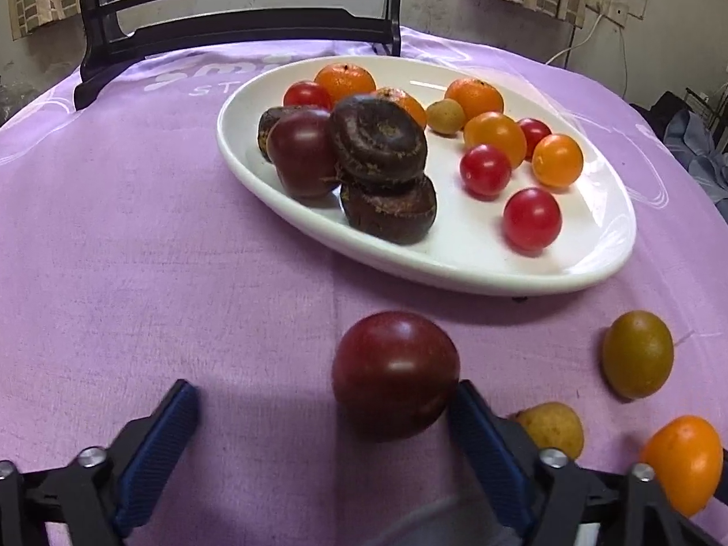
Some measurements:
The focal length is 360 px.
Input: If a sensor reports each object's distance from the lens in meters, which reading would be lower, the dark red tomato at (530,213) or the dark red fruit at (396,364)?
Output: the dark red fruit
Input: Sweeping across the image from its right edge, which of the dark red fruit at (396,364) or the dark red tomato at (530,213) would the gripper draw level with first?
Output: the dark red tomato
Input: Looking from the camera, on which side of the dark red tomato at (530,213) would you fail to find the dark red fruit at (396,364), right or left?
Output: right
